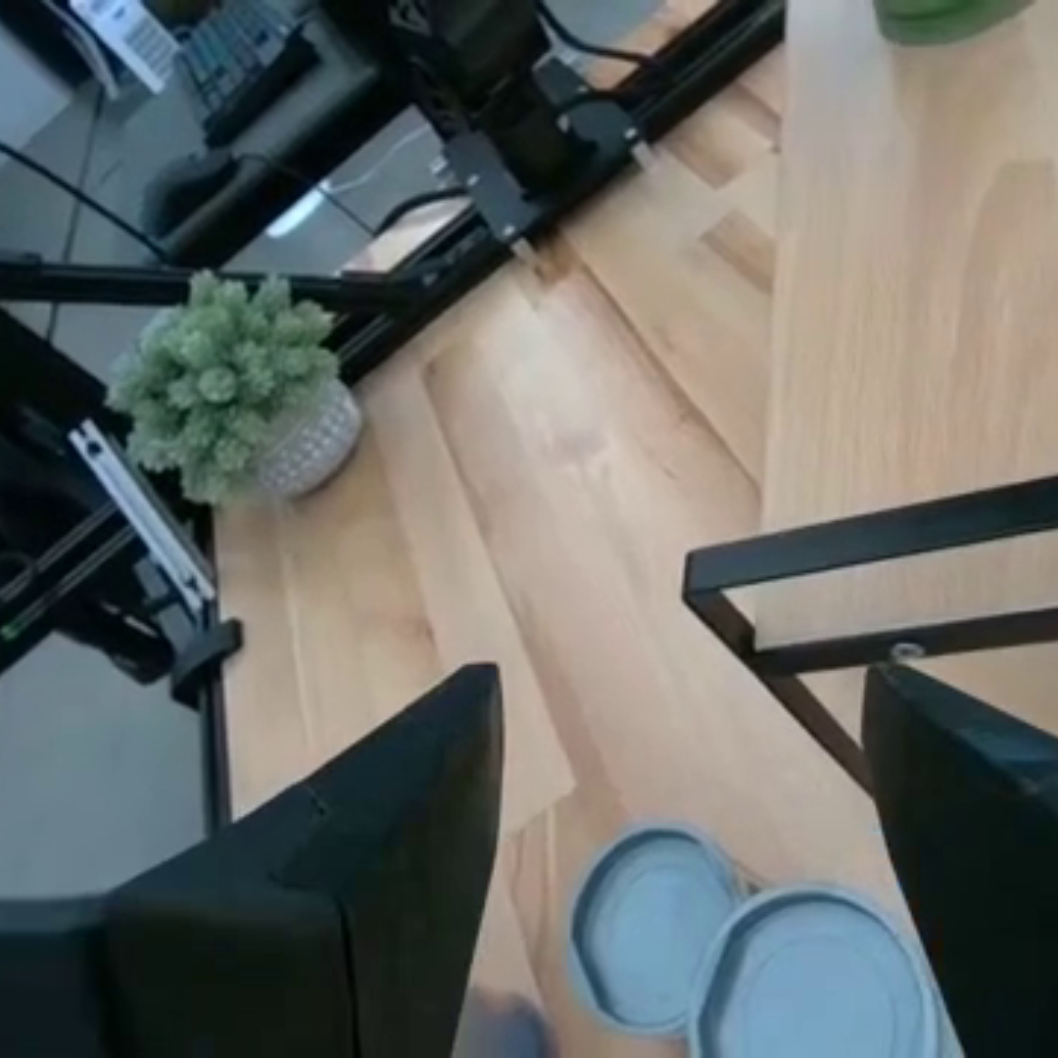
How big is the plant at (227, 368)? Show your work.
True size ≈ 13.9 cm
Endpoints: (147, 465), (290, 294)
Size in the image = sqrt((290 - 147)^2 + (465 - 294)^2) = 223 px
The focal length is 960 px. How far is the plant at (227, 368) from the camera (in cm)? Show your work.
Depth = focal length * true size / size in the image = 960 * 13.9 / 223 = 59.8 cm
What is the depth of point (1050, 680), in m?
0.332
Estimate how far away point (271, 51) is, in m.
1.022
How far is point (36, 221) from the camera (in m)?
4.418
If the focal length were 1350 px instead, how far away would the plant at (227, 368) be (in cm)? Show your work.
Depth = focal length * true size / size in the image = 1350 * 13.9 / 223 = 84.1 cm
